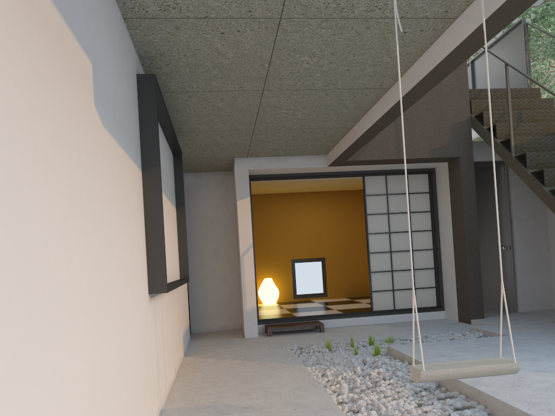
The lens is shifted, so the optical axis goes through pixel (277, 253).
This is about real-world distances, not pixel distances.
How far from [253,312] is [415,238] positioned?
2.48 m

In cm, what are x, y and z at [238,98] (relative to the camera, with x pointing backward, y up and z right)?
(-373, 120, -31)

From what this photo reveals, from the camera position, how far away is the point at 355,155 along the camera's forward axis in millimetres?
5662

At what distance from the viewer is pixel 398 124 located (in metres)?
5.73

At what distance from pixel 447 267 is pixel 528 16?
276 inches

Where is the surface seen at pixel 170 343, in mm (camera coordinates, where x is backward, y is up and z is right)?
(-3748, -705, -834)

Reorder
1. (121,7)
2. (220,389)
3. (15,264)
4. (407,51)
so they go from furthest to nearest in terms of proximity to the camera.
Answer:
(220,389) → (407,51) → (121,7) → (15,264)

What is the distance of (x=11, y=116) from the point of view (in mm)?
1016

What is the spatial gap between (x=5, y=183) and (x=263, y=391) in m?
2.64

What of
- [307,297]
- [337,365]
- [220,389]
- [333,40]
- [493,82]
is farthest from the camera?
[307,297]

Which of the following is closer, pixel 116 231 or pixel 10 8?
pixel 10 8

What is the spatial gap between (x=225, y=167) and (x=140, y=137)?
3588mm

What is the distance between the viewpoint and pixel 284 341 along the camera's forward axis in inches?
211

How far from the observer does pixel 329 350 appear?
476cm

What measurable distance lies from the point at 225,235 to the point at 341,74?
356cm

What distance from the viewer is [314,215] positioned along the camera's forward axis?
9.12 metres

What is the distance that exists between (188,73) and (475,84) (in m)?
6.19

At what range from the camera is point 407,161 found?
19.3ft

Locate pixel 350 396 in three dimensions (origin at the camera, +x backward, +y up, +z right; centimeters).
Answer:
(-317, -95, 48)

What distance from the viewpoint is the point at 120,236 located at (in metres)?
2.06

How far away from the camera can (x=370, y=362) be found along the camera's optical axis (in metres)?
4.07

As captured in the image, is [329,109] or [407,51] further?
[329,109]

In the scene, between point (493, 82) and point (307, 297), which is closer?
point (493, 82)
